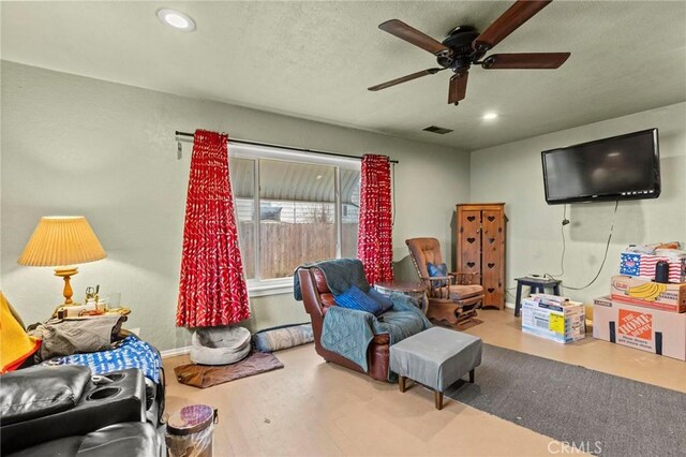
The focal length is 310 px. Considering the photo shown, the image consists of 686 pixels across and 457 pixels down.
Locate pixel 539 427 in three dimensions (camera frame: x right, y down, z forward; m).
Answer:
(1.23, 1.24, 1.94)

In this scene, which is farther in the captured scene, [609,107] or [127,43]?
[609,107]

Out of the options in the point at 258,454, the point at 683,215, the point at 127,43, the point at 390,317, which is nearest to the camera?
the point at 258,454

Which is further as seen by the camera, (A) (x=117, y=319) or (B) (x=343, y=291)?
(B) (x=343, y=291)

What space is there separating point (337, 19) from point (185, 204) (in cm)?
215

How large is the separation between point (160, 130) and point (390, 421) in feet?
10.2

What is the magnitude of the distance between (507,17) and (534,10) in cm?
12

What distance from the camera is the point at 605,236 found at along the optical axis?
389cm

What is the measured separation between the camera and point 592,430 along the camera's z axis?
1.90m

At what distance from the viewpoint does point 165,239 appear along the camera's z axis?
297 centimetres

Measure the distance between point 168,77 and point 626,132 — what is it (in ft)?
16.4

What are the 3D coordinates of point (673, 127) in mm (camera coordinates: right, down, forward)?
(3618, -1108, 3404)

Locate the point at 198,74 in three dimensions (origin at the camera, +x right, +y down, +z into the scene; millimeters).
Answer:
(-1191, -1270, 2570)

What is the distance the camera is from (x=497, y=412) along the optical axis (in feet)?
6.89

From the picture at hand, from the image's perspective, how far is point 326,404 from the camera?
222 centimetres

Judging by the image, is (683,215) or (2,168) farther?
(683,215)

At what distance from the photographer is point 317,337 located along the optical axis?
2852 millimetres

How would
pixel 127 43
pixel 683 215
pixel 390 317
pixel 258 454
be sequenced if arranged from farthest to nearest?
1. pixel 683 215
2. pixel 390 317
3. pixel 127 43
4. pixel 258 454

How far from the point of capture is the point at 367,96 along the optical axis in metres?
3.05

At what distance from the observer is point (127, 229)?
9.17 feet

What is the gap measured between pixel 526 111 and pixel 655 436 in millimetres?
3057

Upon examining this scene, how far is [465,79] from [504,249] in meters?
3.31

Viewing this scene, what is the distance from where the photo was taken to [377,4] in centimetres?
179
